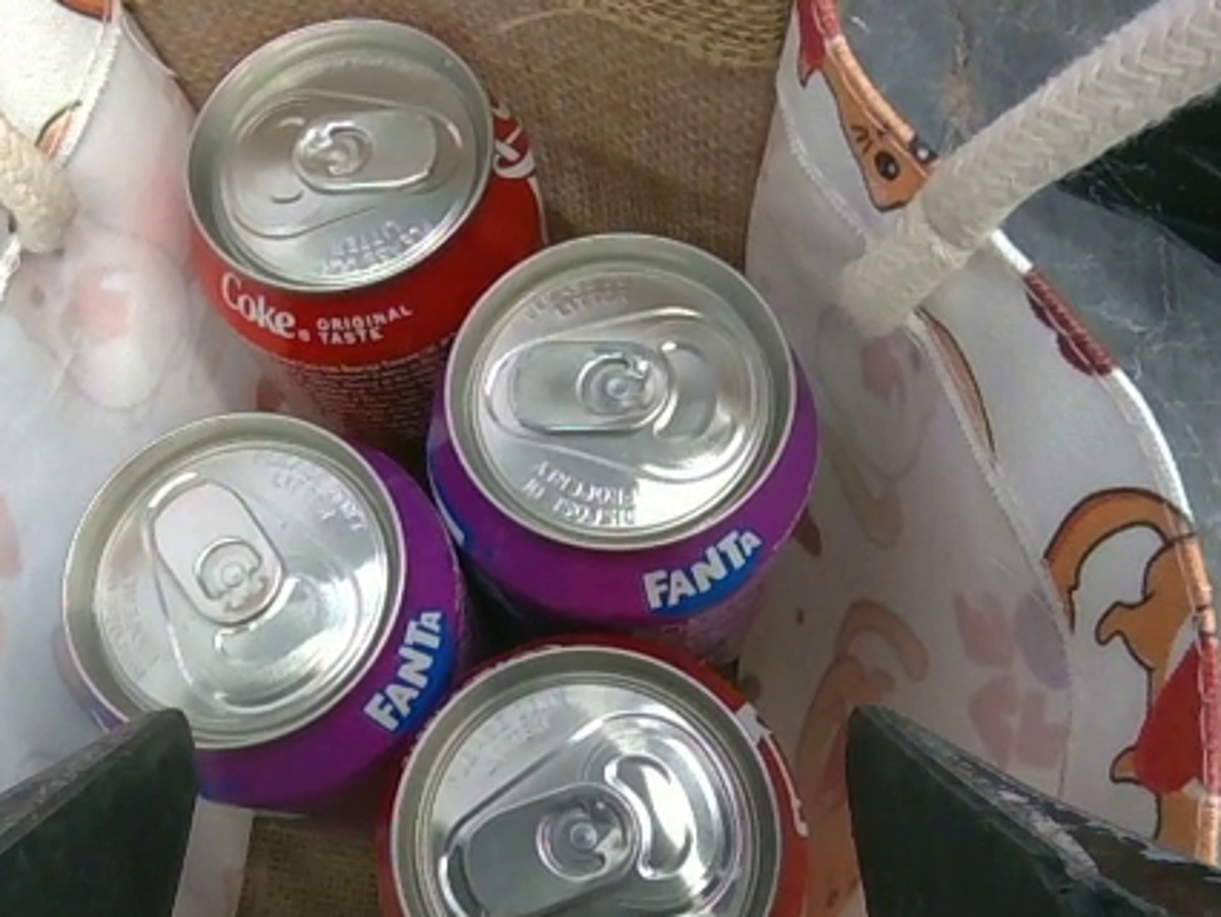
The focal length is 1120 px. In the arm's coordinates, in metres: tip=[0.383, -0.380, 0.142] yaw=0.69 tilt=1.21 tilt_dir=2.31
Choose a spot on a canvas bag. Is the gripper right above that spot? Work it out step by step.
Canvas bag: at (996, 577)
Spot straight below the gripper: (526, 747)
Gap right in the picture ≈ 0.069 m
Gap up in the picture ≈ 0.024 m
Picture right, in the arm's axes = (cos(yaw), sin(yaw)) = (cos(0.69), sin(0.69)) = (0.771, 0.637)
Picture up, in the arm's axes = (-sin(yaw), cos(yaw)) = (-0.637, 0.771)
Move = gap right × picture right + gap up × picture up = 0.069 × (0.771, 0.637) + 0.024 × (-0.637, 0.771) = (0.038, 0.062) m
New position = tip + move = (0.383, -0.380) + (0.038, 0.062) = (0.421, -0.318) m
Length of the move = √(0.038² + 0.062²) = 0.073 m
Lined up (within 0.02 m)? 0.073 ≥ 0.02, so no
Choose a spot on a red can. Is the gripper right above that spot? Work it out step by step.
Red can: at (359, 181)
Spot straight below the gripper: (526, 747)
Gap right in the picture ≈ -0.026 m
Gap up in the picture ≈ 0.096 m
Picture right, in the arm's axes = (cos(yaw), sin(yaw)) = (cos(0.69), sin(0.69)) = (0.771, 0.637)
Picture up, in the arm's axes = (-sin(yaw), cos(yaw)) = (-0.637, 0.771)
Move = gap right × picture right + gap up × picture up = -0.026 × (0.771, 0.637) + 0.096 × (-0.637, 0.771) = (-0.081, 0.057) m
New position = tip + move = (0.383, -0.380) + (-0.081, 0.057) = (0.302, -0.323) m
Length of the move = √((-0.081)² + 0.057²) = 0.099 m
Lined up (within 0.02 m)? 0.099 ≥ 0.02, so no
